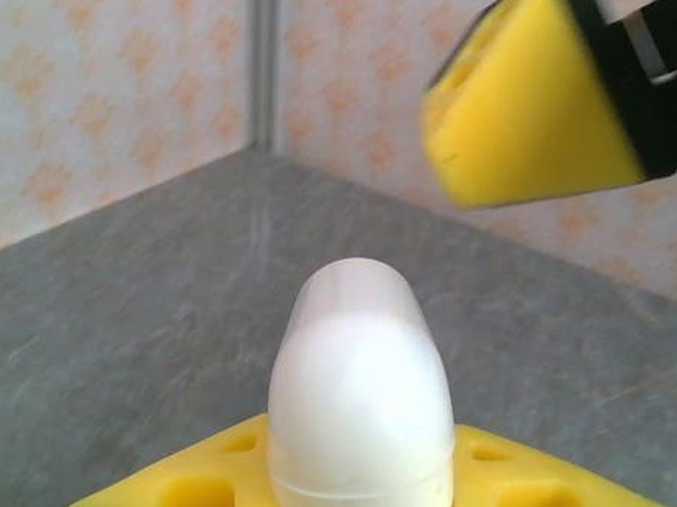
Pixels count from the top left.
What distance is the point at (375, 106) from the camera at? 81.1 cm
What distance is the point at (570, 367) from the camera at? 52.9 cm
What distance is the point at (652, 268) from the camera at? 68.8 cm
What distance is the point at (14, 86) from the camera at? 59.6 cm
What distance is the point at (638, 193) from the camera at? 66.2 cm
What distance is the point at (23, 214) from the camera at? 65.3 cm
